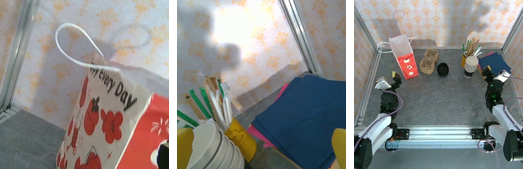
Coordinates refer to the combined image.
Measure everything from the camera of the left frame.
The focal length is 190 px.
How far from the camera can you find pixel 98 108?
0.278 metres

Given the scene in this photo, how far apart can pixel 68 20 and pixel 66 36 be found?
0.047 metres

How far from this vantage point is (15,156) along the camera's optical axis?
40.5cm

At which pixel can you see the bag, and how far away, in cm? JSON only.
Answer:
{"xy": [125, 131], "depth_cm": 21.2}

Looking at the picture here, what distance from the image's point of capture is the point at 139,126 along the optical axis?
8.10 inches

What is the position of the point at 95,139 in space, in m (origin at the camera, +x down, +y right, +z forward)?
(0.074, 0.014, 0.264)

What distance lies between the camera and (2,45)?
1.674ft

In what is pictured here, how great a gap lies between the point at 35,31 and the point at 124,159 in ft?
1.572

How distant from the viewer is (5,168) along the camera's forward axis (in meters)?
0.365

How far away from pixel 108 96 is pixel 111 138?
0.056 m

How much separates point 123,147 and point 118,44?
1.262ft

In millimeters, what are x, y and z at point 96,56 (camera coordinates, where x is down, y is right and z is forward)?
(-48, 20, 342)

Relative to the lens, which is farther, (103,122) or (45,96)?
(45,96)

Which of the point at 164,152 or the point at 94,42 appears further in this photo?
the point at 94,42

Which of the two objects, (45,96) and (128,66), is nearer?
(128,66)

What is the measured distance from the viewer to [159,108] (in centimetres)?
19.8

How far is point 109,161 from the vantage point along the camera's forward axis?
226 millimetres

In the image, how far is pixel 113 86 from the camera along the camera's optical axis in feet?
0.829
